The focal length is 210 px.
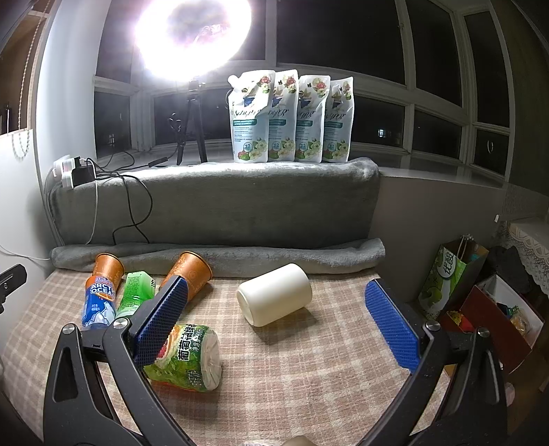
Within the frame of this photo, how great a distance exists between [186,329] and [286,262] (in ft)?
0.74

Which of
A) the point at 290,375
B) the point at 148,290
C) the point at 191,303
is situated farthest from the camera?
the point at 191,303

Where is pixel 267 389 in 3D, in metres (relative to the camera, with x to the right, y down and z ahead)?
(-0.009, 0.200, 0.201)

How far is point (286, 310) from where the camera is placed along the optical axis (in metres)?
0.29

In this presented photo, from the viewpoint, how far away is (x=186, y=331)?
0.19m

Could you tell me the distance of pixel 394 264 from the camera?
0.50 m

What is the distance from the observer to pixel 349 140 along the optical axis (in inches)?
18.39

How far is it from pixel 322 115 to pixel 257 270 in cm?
36.5

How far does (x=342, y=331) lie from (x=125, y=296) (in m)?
0.34

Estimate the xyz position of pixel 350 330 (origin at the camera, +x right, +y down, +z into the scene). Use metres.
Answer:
(0.114, 0.163, 0.282)

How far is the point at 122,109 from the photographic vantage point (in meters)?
0.78

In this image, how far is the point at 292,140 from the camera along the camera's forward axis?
47.2 cm

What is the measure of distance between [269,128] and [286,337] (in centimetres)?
42.1

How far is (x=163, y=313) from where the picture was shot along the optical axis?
83mm

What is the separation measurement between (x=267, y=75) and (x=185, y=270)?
427mm

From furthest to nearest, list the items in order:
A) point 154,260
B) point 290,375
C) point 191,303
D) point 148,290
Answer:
point 154,260, point 191,303, point 148,290, point 290,375

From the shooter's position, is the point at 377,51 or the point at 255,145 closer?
the point at 255,145

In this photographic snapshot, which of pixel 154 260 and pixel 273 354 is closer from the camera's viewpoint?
pixel 273 354

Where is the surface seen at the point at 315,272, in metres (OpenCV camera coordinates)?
(0.077, 0.093, 0.394)

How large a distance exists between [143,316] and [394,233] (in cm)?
51.5

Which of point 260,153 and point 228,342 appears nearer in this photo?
point 228,342

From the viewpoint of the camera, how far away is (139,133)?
0.92m

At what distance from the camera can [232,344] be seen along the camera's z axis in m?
0.27
